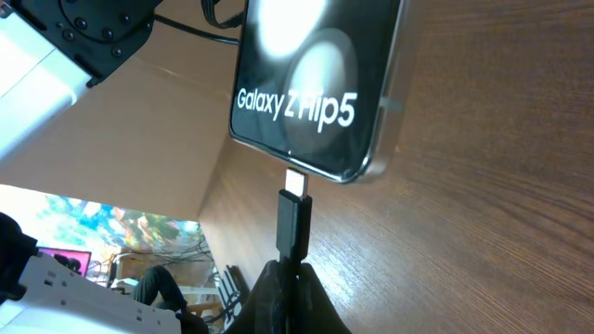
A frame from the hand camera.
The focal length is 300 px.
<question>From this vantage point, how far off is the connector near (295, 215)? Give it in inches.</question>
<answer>The camera is 3.4 in from the connector near (295, 215).</answer>
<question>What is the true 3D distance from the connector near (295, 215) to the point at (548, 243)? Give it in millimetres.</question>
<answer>Looks like 238 mm.</answer>
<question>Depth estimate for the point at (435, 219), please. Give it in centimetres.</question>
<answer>Roughly 30.0 cm from the viewpoint.</answer>
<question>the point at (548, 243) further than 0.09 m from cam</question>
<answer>yes</answer>
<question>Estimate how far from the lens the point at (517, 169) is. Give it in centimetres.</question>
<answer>Approximately 25.2 cm.</answer>
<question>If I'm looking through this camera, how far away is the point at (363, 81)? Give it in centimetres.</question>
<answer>Roughly 6.0 cm from the viewpoint.</answer>
